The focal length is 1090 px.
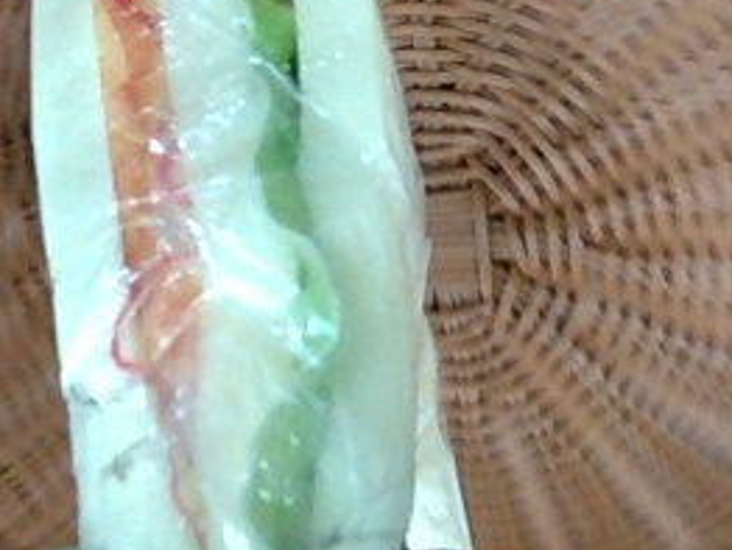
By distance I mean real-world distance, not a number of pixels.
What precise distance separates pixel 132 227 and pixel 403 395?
3.6 cm

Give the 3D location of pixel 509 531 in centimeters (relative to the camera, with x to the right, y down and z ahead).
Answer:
(3.7, 6.6, 28.9)

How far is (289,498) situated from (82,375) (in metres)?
0.026

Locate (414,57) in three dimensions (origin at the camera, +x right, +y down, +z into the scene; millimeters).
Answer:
(12, -52, 254)

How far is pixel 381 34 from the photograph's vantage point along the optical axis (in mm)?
135

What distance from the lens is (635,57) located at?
0.241m

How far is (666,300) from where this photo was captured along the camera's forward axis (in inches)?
10.09

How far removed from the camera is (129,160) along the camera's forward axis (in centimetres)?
12.5

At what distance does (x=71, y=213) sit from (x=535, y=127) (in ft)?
0.495

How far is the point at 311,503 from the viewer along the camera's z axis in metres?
0.118

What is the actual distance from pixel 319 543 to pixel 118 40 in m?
0.063

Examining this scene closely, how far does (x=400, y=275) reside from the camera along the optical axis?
0.128m

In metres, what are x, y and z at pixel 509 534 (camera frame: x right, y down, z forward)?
(0.037, 0.066, 0.289)

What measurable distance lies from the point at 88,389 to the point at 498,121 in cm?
15.6

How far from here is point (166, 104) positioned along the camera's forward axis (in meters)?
0.127

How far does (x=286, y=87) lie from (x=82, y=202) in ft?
0.091

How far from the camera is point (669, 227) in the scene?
0.251 m

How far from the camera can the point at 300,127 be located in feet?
0.423
